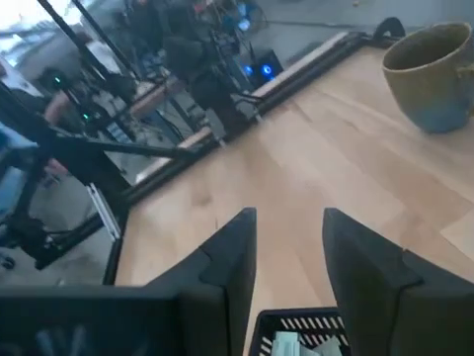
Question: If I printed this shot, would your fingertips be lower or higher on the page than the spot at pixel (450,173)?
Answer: lower

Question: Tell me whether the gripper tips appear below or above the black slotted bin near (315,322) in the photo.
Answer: above

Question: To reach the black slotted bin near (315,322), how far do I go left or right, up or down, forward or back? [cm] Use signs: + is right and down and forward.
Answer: [4.1, 16.2, 12.1]

